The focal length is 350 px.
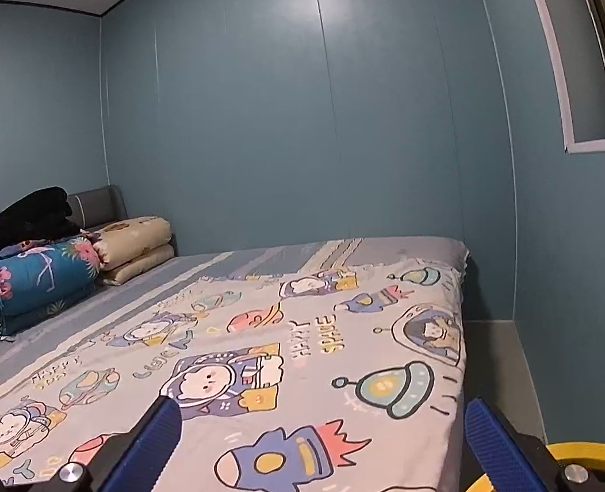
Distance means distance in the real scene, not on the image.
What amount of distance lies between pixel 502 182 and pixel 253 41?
5.119ft

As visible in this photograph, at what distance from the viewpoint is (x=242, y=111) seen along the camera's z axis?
76.83 inches

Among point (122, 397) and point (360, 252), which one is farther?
point (360, 252)

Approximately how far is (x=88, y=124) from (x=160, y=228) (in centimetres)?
117.7

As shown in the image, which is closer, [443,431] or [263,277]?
[443,431]

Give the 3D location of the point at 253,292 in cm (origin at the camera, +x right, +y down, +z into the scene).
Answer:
(-16.5, 15.4, 118.6)

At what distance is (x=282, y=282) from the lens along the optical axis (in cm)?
121.9

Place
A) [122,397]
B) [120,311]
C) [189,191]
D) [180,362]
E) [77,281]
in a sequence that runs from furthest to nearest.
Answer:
[189,191] → [77,281] → [120,311] → [180,362] → [122,397]

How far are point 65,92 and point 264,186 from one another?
182.7 centimetres

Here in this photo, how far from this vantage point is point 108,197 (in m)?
2.40

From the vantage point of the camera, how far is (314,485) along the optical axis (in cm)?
35.3

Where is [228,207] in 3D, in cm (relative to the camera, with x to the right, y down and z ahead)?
(-45.3, -24.1, 212.5)

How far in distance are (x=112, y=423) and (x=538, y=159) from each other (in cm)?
144.3

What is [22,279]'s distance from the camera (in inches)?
47.47

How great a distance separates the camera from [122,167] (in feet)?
7.97

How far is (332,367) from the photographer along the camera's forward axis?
0.63 metres

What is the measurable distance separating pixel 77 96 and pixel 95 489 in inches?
118.74

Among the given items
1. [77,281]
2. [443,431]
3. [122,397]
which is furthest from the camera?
[77,281]

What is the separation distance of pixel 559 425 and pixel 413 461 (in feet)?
2.33

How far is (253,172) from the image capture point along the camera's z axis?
79.07 inches

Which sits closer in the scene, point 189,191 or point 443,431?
point 443,431

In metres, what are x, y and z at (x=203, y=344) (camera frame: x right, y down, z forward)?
(-0.248, 0.239, 0.830)

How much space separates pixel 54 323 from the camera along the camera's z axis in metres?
1.25
